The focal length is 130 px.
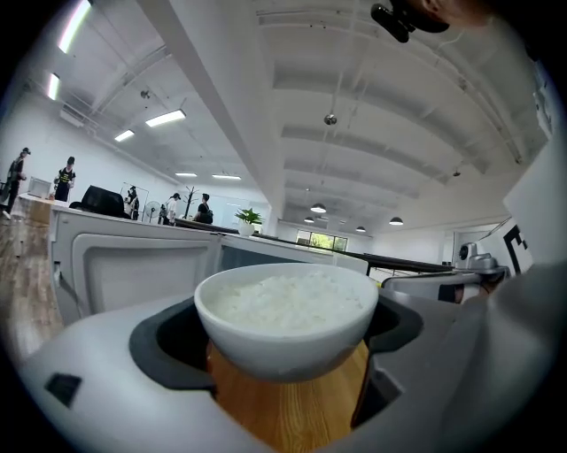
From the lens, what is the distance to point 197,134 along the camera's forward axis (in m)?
2.696

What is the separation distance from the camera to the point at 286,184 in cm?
536.2

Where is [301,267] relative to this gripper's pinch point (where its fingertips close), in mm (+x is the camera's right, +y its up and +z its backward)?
(8, 15, -8)

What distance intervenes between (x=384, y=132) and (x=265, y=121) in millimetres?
2651

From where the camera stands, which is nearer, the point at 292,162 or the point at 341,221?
the point at 292,162

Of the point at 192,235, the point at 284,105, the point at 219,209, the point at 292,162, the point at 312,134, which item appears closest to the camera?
the point at 192,235

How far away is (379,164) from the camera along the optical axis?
325.2cm

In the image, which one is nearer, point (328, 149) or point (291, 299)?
point (291, 299)

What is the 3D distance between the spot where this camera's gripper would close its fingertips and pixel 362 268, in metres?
0.298

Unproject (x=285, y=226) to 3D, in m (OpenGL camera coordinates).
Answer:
(0.095, -0.004, -6.331)

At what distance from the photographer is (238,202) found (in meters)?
4.971

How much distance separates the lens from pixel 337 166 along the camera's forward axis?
390.0cm

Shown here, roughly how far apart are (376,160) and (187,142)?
5.434 m

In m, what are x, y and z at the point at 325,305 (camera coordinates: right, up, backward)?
(0.031, -0.060, -0.090)

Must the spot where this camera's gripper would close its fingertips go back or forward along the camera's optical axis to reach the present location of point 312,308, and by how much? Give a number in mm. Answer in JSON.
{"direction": "back", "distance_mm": 20}

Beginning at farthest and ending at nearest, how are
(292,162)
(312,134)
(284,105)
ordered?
(292,162)
(312,134)
(284,105)

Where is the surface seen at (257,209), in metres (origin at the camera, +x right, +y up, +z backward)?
(-1.049, 0.669, -5.239)

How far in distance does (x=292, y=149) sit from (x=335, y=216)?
4.044 meters

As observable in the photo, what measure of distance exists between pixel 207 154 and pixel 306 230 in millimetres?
5015

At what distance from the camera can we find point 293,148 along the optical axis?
3457 millimetres

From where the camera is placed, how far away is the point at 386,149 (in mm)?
2750

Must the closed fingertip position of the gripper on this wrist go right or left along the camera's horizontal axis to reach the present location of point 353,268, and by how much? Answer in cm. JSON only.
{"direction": "right", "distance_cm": 17.7}

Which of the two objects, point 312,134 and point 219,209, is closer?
point 312,134

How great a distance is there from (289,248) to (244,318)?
0.942 feet

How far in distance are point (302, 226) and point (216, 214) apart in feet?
12.526

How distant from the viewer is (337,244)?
6.226 m

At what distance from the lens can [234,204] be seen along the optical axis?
16.225 feet
